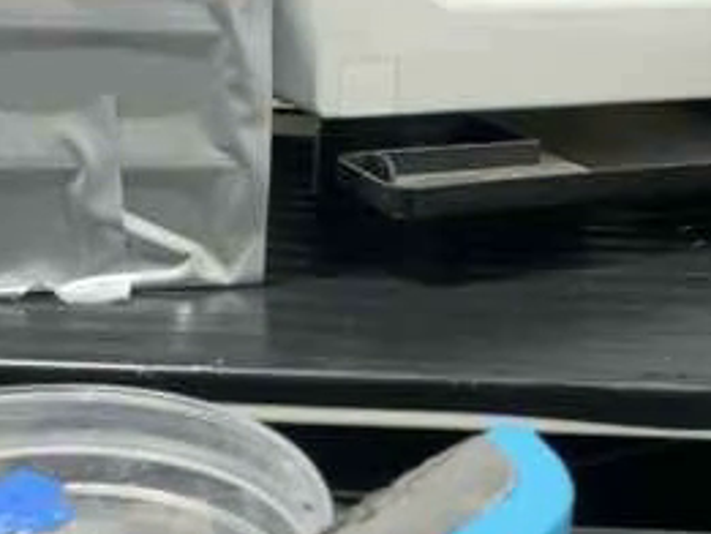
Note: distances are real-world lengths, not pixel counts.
- the spot at (502, 355) / the spot at (284, 374) distance: 5 cm.
- the spot at (4, 170) depth from viewpoint: 31 cm.
- true distance the spot at (456, 66) to the spot at (480, 415): 13 cm.
- distance from the spot at (576, 39) to the spot at (4, 170): 18 cm.
- camera depth of the spot at (576, 39): 38 cm.
- the spot at (284, 374)-the spot at (510, 80) closer to camera: The spot at (284, 374).
- the spot at (480, 415) distance to camera: 28 cm.
- the spot at (456, 66) distance to camera: 36 cm.
